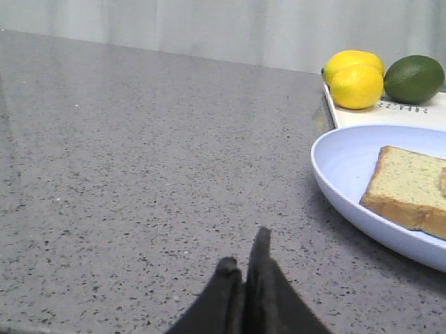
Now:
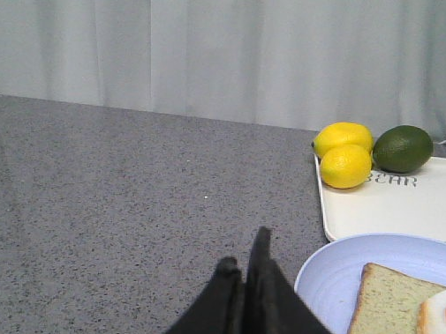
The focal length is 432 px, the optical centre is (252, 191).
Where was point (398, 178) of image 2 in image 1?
[409, 107]
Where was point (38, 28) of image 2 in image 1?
out of view
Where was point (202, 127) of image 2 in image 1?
[208, 64]
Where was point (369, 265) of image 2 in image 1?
[386, 147]
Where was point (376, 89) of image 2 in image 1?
[385, 31]
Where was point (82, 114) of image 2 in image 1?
[85, 48]
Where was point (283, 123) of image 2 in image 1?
[290, 67]
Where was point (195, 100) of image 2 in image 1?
[201, 40]
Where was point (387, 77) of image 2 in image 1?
[396, 17]
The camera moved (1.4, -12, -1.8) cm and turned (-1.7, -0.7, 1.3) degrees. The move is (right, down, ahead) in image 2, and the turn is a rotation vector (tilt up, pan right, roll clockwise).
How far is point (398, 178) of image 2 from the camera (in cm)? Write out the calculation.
In image 1: (409, 107)
Lens distortion: small
Corrected for the turn = (409, 107) rotated by (1.7, 0.7, -1.3) degrees = (414, 90)
Shift in y = 90 − 178 = -88 px
Pixels from centre = 90 − 191 = -101 px
Depth = (focal length × move down − pixels from centre × move ahead) / shift = (432 × (-12) − (-101) × (-1.8)) / (-88) = (-5184 − 181.8) / (-88) = -5365.8 / (-88) = 61.0 cm
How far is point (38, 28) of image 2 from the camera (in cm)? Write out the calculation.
In image 1: out of view, so can't triangulate
Estimated depth ≈ 71.2 cm
